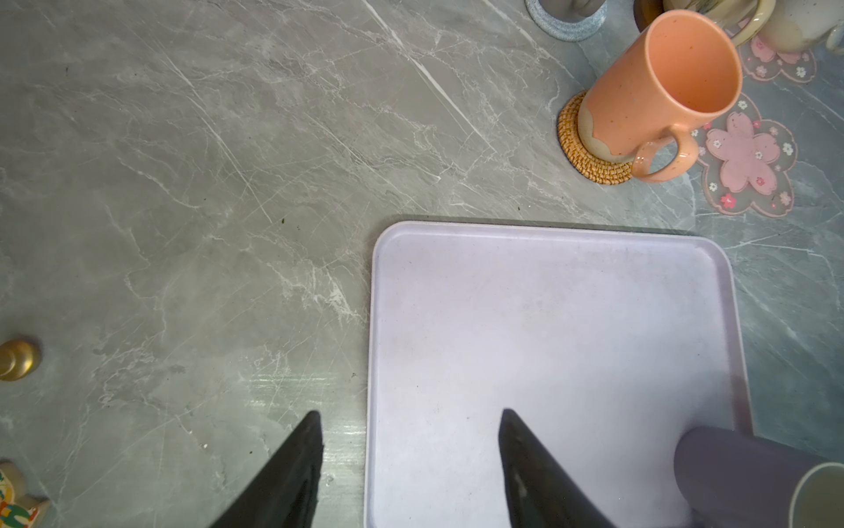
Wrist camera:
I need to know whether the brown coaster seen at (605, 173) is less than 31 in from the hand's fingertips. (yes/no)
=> yes
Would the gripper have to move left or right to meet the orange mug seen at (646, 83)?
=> right
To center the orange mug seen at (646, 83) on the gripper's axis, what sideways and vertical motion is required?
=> right by 18.7 cm, then up by 9.9 cm
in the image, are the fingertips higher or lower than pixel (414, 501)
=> higher
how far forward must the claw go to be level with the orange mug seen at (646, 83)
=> around 20.8 cm
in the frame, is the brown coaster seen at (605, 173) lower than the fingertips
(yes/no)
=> no
